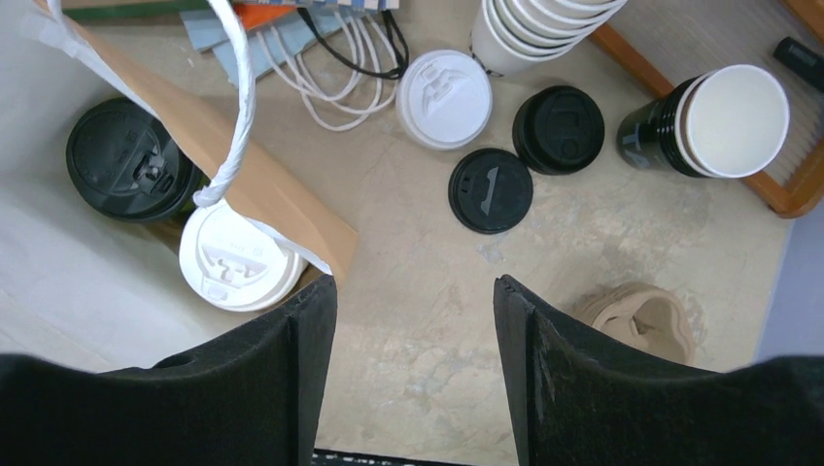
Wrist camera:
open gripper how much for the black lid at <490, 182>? 8.8 centimeters
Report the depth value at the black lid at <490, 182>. 43.4 centimeters
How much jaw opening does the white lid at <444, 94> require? 8.7 centimeters
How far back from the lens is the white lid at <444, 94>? 38.9 centimeters
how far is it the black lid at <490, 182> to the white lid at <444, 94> 10.0 centimeters
